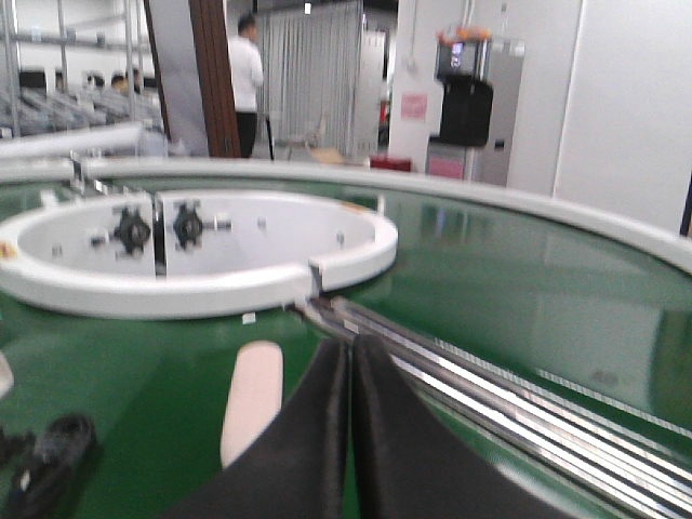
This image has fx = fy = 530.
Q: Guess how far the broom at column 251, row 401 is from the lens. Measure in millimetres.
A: 372 mm
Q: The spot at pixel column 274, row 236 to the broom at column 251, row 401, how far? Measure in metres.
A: 0.816 m
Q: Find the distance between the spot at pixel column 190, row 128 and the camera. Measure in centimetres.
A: 222.0 cm
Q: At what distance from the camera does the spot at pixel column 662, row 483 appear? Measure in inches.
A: 15.7 in
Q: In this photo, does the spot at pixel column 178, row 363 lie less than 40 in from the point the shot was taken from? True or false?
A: true
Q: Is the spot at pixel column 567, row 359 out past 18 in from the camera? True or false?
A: true
